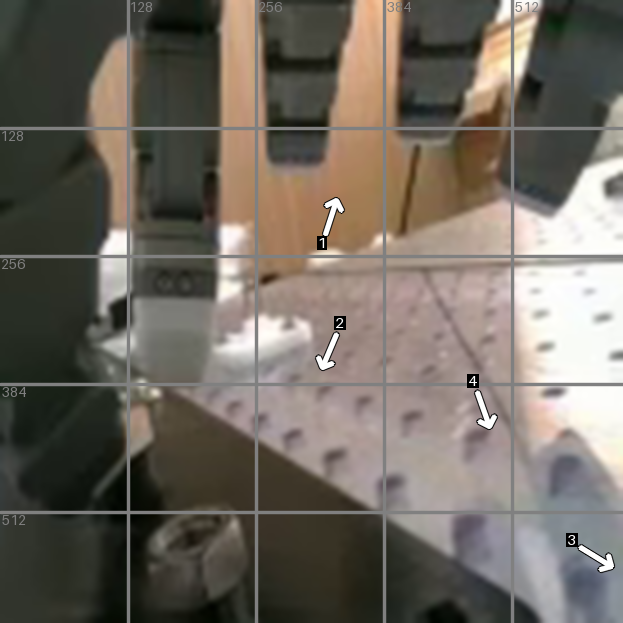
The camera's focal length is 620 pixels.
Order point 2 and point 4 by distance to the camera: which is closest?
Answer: point 4
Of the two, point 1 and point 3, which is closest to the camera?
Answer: point 3
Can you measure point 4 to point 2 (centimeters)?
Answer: 9.7
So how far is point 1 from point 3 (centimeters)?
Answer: 301.7
